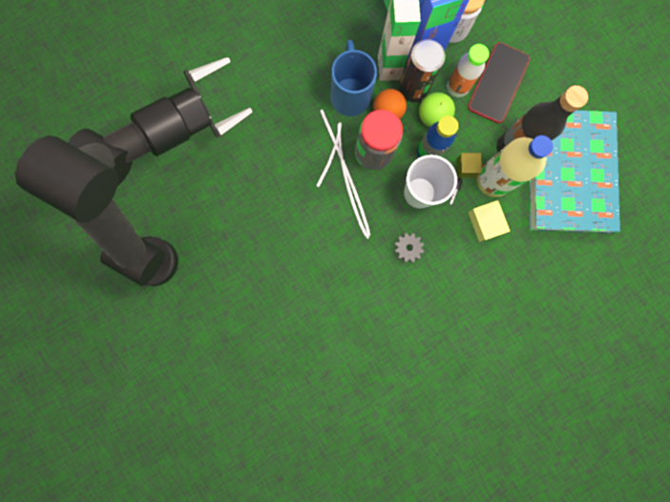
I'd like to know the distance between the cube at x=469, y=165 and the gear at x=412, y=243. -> 166 millimeters
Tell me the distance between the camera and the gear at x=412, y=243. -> 876 millimeters
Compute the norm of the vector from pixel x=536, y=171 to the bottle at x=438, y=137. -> 155 millimeters
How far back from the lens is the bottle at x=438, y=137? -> 792 millimeters
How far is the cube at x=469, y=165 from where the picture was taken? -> 873 millimeters
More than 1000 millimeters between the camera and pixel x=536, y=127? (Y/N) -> N
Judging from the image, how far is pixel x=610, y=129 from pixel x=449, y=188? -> 331 millimeters
